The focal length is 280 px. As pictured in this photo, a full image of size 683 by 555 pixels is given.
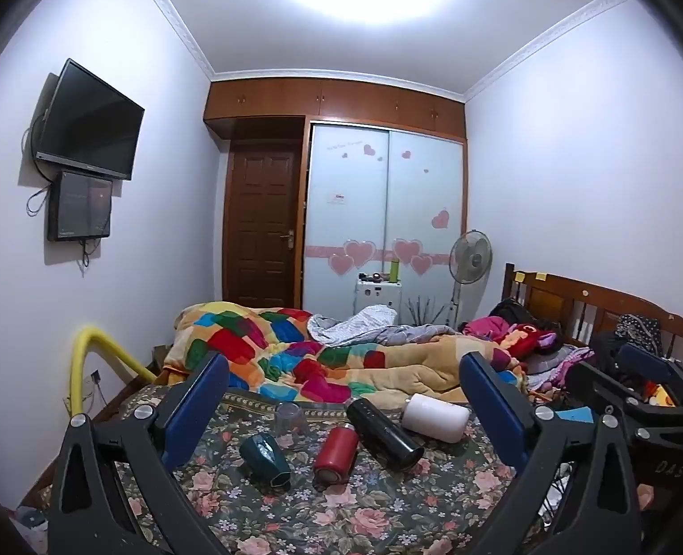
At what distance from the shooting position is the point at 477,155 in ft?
6.994

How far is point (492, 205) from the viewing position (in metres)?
1.971

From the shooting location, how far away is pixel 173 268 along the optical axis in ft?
6.311

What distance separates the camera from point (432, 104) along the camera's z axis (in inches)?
86.98

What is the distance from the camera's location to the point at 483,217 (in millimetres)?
2123

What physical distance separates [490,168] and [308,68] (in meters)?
1.873

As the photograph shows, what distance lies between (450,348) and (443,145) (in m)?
2.145

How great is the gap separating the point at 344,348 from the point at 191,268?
189.0 cm

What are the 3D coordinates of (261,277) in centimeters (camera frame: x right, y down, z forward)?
(-88.8, 0.2, 295.5)

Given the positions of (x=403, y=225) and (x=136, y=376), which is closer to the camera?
(x=136, y=376)

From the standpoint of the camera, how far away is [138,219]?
4.484 ft

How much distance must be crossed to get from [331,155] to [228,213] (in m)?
1.349

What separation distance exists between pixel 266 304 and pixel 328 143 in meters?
1.827

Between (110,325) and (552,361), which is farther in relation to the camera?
(110,325)

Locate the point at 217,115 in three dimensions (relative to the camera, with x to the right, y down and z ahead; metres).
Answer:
(-1.162, -1.511, 2.058)

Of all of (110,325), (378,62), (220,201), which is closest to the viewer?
(110,325)

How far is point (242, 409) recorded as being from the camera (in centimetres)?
66.0

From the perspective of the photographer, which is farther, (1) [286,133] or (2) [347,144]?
(1) [286,133]

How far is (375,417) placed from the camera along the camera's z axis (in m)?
0.495

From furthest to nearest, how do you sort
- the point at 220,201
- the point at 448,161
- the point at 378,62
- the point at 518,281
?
the point at 220,201 → the point at 448,161 → the point at 378,62 → the point at 518,281

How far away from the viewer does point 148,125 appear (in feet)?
4.050

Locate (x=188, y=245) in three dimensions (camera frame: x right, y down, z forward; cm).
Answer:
(-137.9, -28.6, 220.0)

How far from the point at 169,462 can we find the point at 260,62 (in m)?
2.761
